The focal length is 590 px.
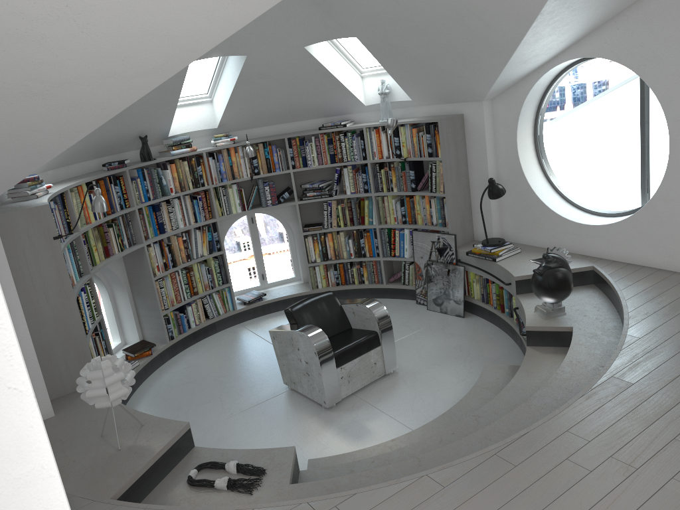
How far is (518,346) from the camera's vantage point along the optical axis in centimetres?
541

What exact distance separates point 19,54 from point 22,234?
6.77 ft

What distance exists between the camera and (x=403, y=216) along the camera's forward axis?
663cm

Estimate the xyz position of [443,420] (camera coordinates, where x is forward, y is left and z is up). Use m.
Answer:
(4.16, -0.73, -1.29)

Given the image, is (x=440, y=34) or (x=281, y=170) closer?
(x=440, y=34)

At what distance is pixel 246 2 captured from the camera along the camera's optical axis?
2454mm

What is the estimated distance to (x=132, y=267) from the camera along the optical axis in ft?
20.0

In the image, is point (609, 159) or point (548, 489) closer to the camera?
point (548, 489)

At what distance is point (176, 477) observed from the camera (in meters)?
3.40

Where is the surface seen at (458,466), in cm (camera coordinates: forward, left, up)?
(287, -58, -112)

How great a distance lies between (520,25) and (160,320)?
173 inches

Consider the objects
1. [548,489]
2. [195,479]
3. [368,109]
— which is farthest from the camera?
[368,109]

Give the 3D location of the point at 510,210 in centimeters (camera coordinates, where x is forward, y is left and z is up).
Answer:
(606, -175, 28)

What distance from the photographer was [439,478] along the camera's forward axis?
281cm

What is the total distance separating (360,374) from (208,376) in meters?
1.62

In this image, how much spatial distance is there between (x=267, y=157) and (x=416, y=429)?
12.1 feet

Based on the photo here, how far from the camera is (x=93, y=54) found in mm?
2401

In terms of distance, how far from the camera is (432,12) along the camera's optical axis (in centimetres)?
439

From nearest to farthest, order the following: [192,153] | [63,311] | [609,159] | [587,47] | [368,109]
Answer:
[63,311]
[587,47]
[192,153]
[368,109]
[609,159]

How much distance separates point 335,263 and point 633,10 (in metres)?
4.02

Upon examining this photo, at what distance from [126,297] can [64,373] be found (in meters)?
2.02

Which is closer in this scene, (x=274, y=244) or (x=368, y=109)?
(x=368, y=109)

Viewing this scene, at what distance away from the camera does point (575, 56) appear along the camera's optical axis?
16.5 ft
